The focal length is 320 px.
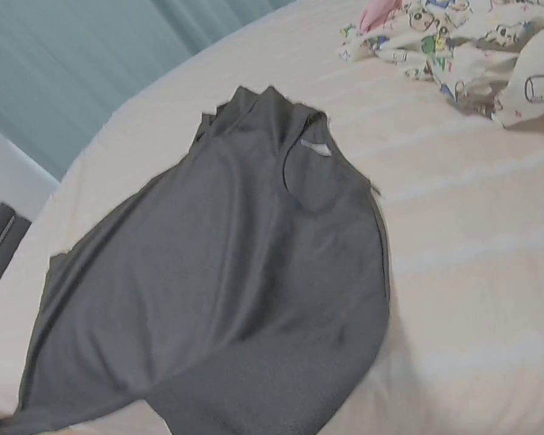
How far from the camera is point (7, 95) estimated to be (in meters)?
1.877

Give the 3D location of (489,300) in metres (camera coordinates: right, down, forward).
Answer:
(0.143, 0.047, 0.177)

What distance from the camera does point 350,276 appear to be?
0.239 m

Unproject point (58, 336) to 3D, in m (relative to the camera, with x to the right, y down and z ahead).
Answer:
(-0.343, 0.171, 0.415)

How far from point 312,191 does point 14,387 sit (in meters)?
0.646

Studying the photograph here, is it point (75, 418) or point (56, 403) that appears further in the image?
point (56, 403)

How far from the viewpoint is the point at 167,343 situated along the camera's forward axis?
287 millimetres

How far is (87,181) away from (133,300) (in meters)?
0.740

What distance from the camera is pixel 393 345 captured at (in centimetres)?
18.9

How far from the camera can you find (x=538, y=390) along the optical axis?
133mm

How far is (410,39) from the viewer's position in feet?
1.293

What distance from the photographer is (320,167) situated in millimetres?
352

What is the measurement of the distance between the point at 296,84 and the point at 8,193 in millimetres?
2643

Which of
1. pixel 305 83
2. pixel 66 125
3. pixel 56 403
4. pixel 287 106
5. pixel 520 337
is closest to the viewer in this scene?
pixel 520 337

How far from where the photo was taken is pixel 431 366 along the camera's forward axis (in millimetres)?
170

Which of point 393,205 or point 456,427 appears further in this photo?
point 393,205

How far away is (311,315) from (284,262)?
6.7 cm

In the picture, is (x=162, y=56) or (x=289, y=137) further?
(x=162, y=56)

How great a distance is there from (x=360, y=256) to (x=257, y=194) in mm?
165

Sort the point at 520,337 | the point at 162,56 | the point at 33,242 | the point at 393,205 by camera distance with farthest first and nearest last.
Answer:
the point at 162,56
the point at 33,242
the point at 393,205
the point at 520,337

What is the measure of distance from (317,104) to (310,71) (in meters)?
0.141

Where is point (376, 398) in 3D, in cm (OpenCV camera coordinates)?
(7.0, 11.5, 17.8)

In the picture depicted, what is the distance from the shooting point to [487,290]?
182mm
